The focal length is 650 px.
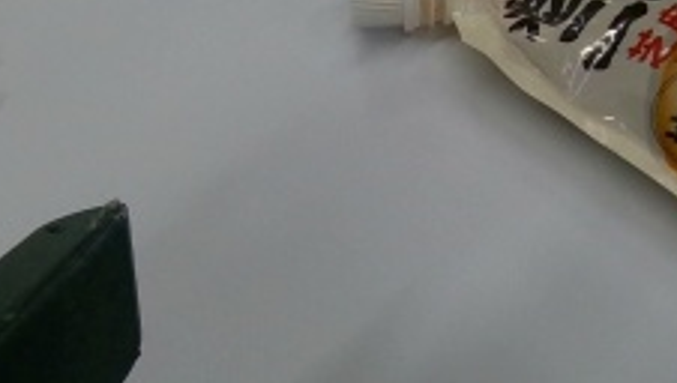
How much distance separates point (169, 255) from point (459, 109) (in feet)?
0.270

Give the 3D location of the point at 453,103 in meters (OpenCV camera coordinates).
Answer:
(0.030, -0.023, 0.167)

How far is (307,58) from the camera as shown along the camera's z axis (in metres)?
0.187

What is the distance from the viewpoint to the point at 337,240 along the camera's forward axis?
15.4cm

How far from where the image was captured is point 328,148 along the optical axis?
16.9cm

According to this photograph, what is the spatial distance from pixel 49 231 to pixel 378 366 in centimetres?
7.5

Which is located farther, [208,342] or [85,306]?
[208,342]

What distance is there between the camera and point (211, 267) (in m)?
0.158

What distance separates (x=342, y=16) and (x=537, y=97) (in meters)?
0.068

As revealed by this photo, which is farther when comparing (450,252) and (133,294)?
(450,252)

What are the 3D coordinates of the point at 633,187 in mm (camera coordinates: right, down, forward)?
(66, -1, 144)

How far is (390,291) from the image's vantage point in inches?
5.69

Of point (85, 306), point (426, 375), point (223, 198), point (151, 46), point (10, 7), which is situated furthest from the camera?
point (10, 7)

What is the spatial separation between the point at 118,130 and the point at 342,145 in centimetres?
6.9

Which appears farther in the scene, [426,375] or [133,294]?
[426,375]

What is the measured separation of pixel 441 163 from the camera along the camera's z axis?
0.521ft

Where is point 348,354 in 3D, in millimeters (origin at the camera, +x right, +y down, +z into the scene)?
(2, 35, 139)

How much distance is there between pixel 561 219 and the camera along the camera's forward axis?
0.472ft

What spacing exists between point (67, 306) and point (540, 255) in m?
0.100

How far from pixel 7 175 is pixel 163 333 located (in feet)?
0.255

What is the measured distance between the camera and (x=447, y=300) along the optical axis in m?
0.141

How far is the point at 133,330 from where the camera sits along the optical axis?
93 millimetres

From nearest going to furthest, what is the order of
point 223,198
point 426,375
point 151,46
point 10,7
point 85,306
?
1. point 85,306
2. point 426,375
3. point 223,198
4. point 151,46
5. point 10,7
